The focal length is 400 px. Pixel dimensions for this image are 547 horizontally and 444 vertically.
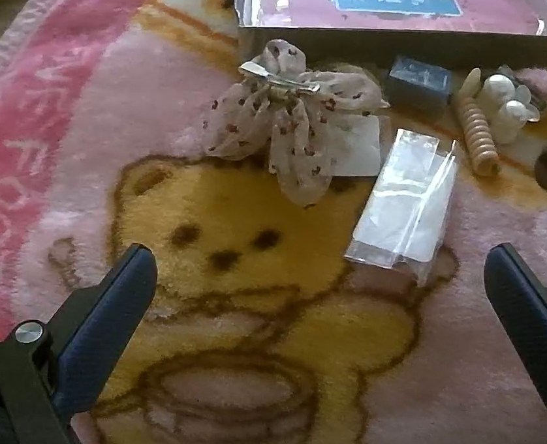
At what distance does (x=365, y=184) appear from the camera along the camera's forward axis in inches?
8.74

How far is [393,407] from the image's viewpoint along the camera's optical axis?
17.6 centimetres

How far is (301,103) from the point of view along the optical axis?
203 millimetres

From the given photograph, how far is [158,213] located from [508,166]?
0.707 feet

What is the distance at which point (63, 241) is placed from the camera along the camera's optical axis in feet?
0.72

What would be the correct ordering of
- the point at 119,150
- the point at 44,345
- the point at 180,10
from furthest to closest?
the point at 180,10
the point at 119,150
the point at 44,345

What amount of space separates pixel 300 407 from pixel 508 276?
0.12 metres

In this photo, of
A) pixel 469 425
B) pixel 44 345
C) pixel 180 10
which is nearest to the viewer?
pixel 44 345

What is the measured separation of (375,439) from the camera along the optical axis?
6.76 inches

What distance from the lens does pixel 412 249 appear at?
18.1 cm

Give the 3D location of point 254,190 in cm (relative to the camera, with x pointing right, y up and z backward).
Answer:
(-1.0, 1.8, -22.6)

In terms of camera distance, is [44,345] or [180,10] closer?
[44,345]

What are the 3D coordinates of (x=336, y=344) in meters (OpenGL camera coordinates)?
(0.029, -0.060, -0.186)

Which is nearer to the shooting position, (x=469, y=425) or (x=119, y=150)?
(x=469, y=425)

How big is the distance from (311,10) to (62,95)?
222 mm

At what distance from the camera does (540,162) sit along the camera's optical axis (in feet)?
0.71

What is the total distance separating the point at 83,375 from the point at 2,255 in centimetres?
19.1

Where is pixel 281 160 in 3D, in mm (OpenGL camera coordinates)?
(4, 31, -204)

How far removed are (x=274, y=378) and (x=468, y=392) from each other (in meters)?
0.10

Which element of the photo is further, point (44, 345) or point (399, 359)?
point (399, 359)

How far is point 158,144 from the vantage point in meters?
0.25

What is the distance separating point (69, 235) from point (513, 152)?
0.29 m

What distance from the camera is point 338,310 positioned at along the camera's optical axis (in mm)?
191
